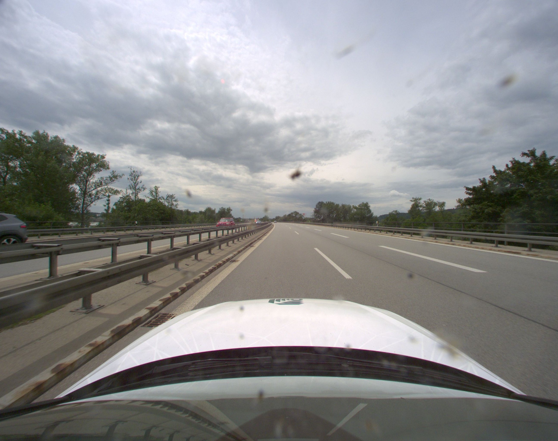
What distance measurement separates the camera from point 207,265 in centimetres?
666

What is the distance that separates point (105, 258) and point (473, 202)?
1181 inches

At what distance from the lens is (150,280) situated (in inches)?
182

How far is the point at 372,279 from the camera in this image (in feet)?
16.9

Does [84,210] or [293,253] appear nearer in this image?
[293,253]

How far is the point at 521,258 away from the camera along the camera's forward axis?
7185mm

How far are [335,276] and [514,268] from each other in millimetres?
5139

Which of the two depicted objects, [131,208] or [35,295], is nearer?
[35,295]

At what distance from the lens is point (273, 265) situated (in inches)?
277

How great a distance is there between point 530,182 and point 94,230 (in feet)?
128

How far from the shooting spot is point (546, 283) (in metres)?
4.53

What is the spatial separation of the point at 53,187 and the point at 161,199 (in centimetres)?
3153

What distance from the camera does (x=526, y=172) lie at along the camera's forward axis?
1836cm

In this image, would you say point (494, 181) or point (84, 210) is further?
point (84, 210)

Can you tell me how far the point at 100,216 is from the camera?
6741cm

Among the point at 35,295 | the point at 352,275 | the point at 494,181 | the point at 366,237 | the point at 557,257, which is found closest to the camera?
the point at 35,295

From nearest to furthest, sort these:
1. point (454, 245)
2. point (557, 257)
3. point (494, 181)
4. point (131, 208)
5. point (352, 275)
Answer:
point (352, 275) → point (557, 257) → point (454, 245) → point (494, 181) → point (131, 208)

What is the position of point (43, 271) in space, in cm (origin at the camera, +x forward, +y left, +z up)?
(437, 501, -107)

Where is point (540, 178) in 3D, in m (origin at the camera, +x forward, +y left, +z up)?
(17.89, -22.02, 3.45)

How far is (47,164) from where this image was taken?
44.1 m

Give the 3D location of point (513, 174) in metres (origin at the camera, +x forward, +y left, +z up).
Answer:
(21.68, -23.94, 4.59)

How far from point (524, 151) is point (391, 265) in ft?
80.6

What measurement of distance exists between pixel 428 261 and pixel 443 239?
26.4ft
